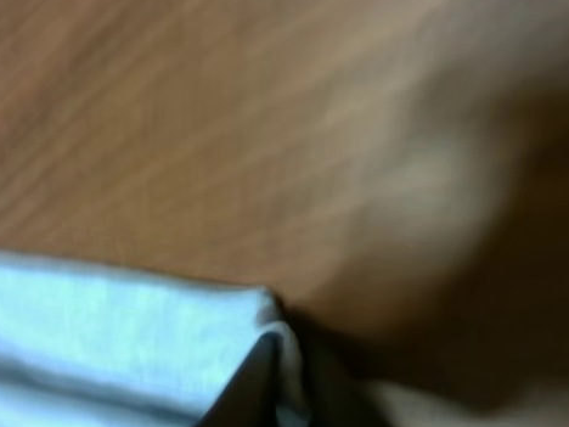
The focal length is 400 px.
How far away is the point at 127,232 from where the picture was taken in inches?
4.69

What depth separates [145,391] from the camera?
0.127m

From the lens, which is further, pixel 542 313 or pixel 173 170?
pixel 173 170

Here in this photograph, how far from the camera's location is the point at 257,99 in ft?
0.299

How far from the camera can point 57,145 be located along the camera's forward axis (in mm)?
124

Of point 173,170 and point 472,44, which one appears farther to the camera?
point 173,170

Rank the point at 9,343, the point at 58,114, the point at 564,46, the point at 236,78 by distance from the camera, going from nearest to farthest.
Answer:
the point at 564,46
the point at 236,78
the point at 58,114
the point at 9,343

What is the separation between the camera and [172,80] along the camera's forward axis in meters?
0.100

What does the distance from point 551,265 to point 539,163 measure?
0.064 ft

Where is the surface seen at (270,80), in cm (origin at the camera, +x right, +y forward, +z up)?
(-0.3, 8.9, 3.0)

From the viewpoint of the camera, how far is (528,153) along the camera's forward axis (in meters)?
0.070

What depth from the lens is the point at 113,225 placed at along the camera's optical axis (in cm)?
12.1

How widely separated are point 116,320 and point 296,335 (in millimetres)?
62

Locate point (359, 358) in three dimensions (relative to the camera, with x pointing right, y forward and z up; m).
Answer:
(0.018, 0.095, -0.035)

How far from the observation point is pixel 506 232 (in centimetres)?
7.5

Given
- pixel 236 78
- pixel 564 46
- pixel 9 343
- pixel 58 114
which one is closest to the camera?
pixel 564 46

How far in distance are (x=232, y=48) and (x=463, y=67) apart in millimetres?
50

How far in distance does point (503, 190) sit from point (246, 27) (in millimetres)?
64

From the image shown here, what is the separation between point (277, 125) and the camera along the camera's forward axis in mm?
90

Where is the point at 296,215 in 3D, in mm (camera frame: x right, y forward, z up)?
(3, 94, -1)

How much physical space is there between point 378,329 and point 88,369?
0.104 metres

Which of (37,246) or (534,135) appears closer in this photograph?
(534,135)

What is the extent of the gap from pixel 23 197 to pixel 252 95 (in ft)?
0.318
